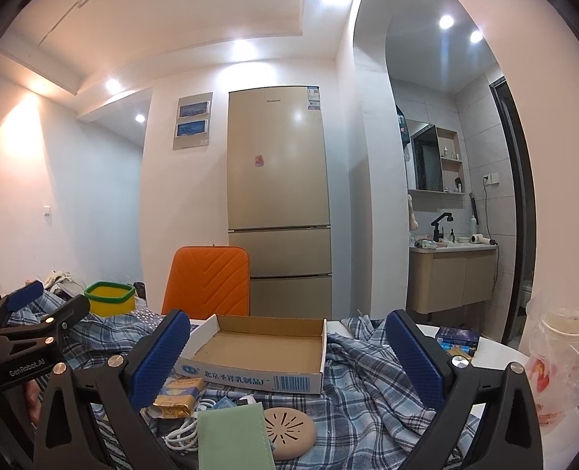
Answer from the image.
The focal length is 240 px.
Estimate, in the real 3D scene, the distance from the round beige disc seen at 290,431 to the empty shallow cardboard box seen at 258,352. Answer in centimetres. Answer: 21.0
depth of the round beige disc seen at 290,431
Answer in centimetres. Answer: 18.6
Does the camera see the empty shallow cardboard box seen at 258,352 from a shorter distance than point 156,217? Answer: yep
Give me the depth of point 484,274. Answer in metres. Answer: 1.226
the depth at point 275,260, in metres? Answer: 1.163
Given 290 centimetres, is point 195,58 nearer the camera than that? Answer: yep
